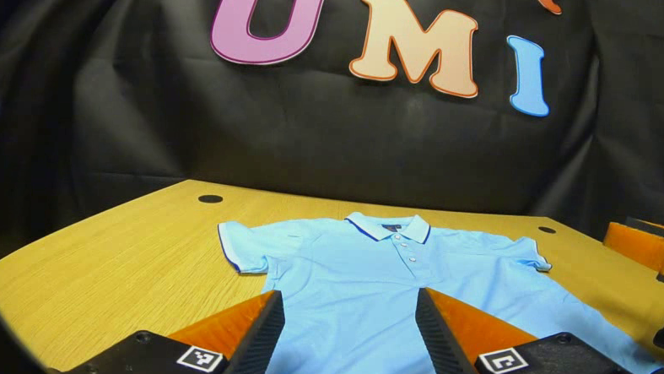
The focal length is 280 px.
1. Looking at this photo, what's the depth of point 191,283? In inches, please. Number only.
9.4
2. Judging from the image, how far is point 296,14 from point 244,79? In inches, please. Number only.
8.5
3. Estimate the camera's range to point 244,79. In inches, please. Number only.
22.2
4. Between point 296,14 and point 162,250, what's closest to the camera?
point 162,250
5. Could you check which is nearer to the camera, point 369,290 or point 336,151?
point 369,290
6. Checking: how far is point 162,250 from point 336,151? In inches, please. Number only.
17.4
